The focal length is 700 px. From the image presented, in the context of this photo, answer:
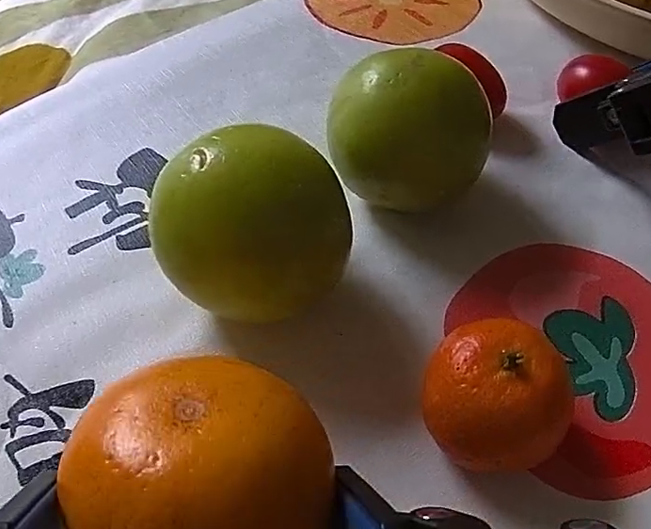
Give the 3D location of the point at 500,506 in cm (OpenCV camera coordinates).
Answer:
(4.6, 6.0, 16.8)

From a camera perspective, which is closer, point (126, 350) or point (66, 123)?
point (126, 350)

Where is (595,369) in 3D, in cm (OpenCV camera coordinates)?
(8.0, 2.9, 19.4)

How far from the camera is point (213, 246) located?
17.8 cm

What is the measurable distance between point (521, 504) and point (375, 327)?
0.222 feet

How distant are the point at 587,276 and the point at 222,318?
0.117m

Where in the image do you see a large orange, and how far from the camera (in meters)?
(198, 482), 0.120 meters

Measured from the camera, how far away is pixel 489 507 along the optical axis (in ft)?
0.551

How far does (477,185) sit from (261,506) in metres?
0.155

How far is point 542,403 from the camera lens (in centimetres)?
15.9

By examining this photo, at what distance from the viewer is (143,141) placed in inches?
10.55

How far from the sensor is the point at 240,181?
0.181m

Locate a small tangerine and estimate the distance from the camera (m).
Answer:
(495, 393), 0.159 m

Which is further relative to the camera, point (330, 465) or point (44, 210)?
point (44, 210)

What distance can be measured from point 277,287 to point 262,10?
0.200 metres

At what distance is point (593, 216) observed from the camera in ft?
0.766

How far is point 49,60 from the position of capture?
650 millimetres

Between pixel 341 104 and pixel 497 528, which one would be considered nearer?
pixel 497 528

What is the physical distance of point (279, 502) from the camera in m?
0.124
